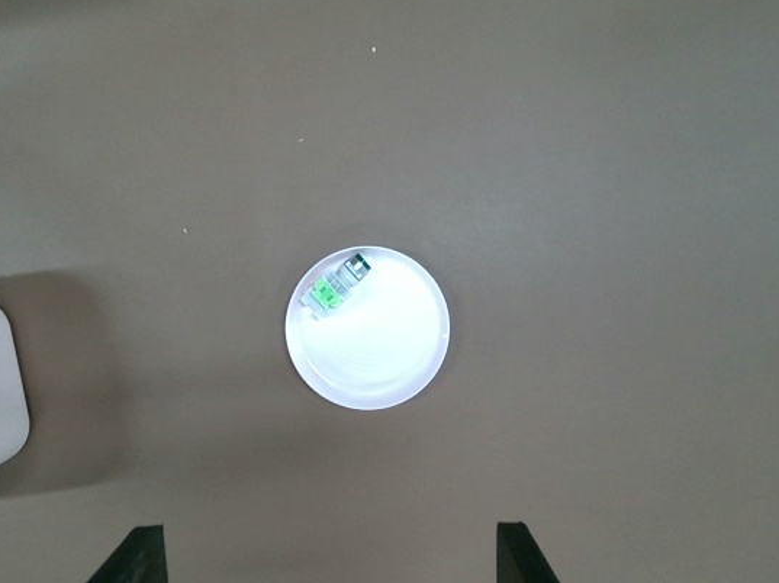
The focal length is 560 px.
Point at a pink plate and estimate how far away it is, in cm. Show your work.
Location: (373, 350)
Endpoints: (309, 386), (425, 270)
Size in pixels = √((425 - 309)² + (386 - 270)²) = 164 px
Physical size ≈ 18.5 cm
Depth = focal length × physical size / size in pixels = 560 × 18.5 / 164 = 63.2 cm
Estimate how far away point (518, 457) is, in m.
0.657
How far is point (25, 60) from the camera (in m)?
0.630
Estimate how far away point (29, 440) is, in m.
0.665
